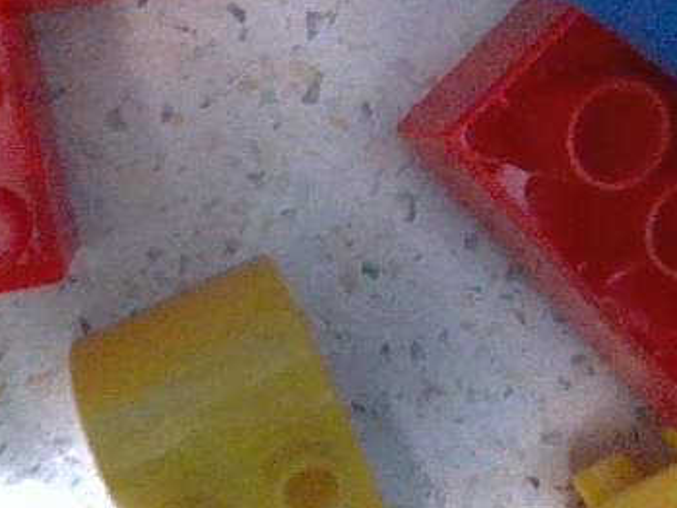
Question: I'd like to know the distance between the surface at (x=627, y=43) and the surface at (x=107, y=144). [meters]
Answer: Approximately 0.065 m.

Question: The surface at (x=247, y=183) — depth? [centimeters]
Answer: Approximately 10.7 cm.

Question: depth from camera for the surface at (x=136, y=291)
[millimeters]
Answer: Approximately 106 mm.

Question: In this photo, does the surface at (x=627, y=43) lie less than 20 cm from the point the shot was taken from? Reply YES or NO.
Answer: YES.

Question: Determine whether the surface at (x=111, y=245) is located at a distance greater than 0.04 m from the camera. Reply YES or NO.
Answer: YES.

